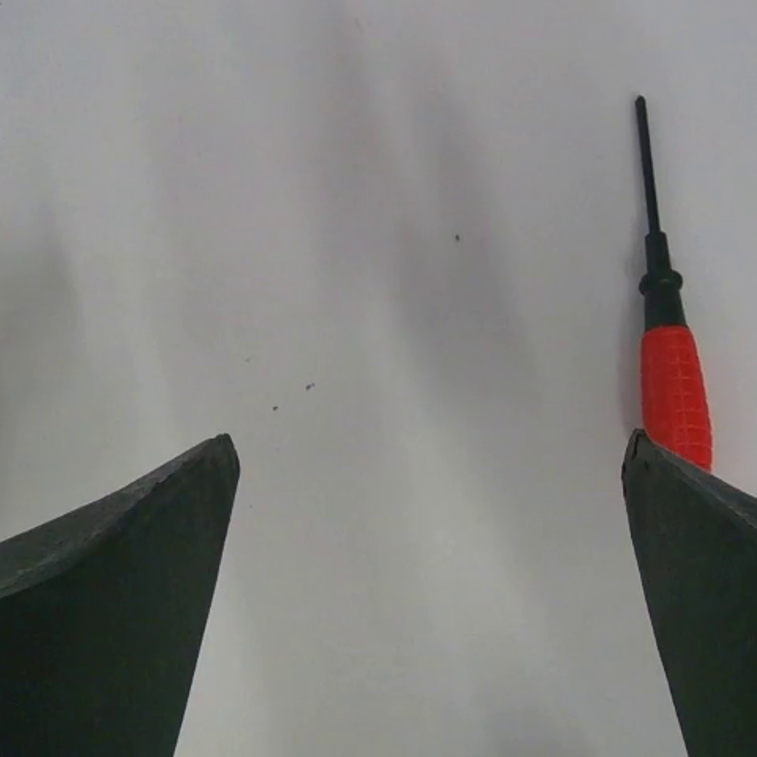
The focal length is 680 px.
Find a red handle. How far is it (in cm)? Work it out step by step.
Position in the image: (674, 398)
Opposite edges: (642, 402), (706, 395)
Size in the image = √((706 − 642)² + (402 − 395)²) = 64 px
Physical size ≈ 2.2 cm
Distance = focal length × physical size / size in the image = 680 × 2.2 / 64 = 23.4 cm
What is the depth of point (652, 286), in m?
0.26
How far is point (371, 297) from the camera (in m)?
0.30
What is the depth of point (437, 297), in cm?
29.1
